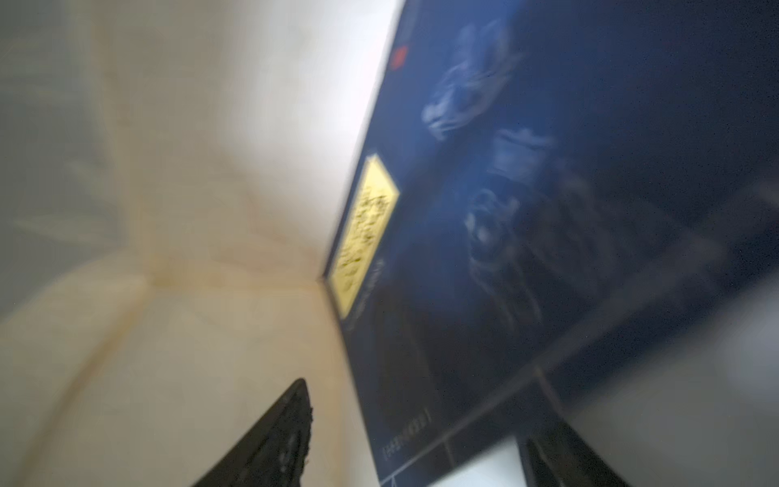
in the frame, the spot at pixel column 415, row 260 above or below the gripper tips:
Above.
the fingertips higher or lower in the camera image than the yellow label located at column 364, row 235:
Lower.
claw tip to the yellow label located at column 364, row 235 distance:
8.4 cm.
